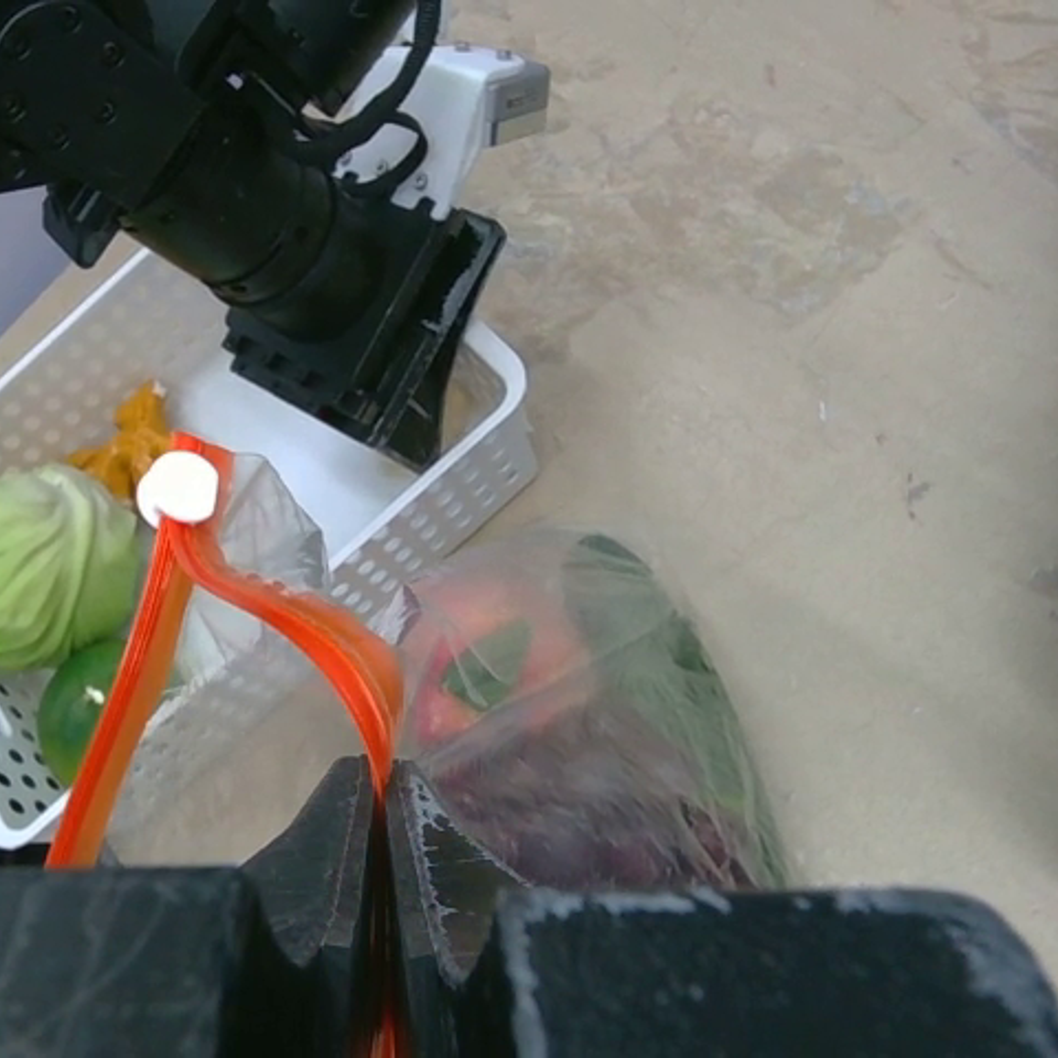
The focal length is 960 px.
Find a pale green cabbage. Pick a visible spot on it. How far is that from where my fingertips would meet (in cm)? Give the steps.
Where the fingertips would meet: pixel (378, 777), depth ~ 14.6 cm
Pale green cabbage: pixel (36, 556), depth ~ 42.3 cm
Ahead = object depth - fingertip depth = 42.3 - 14.6 = 27.7 cm
Right of the fingertips ~ -15.6 cm
Down from the fingertips ~ -2.9 cm
Distance = sqrt(ahead**2 + right**2 + down**2) = sqrt(27.7**2 + (-15.6)**2 + (-2.9)**2) = 31.9 cm
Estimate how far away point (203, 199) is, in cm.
28.4
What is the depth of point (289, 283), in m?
0.33
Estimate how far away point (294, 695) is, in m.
0.47
